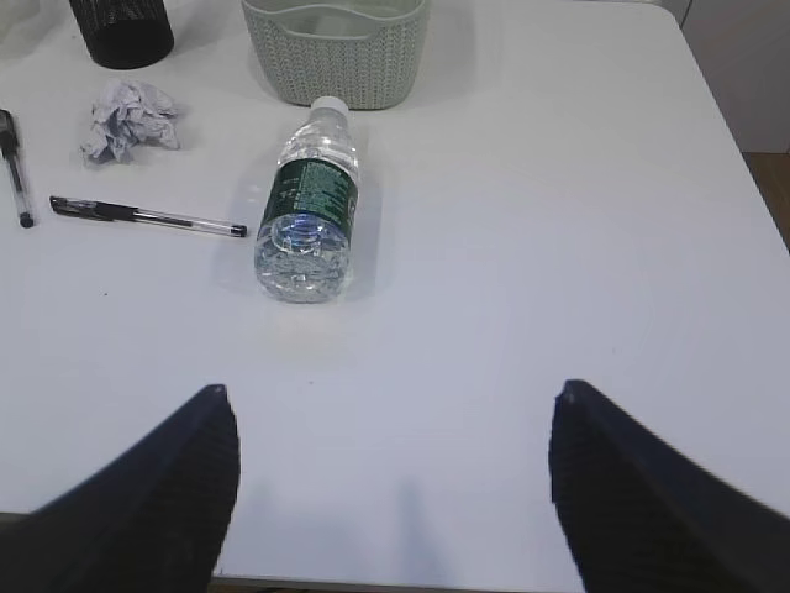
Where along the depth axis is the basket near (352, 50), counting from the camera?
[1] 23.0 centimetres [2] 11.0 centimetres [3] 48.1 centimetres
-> 3
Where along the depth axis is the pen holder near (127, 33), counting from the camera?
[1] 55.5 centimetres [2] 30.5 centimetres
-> 1
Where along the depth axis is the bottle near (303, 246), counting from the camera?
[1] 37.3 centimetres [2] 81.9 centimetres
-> 1
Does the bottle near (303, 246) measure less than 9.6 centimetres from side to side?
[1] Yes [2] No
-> 1
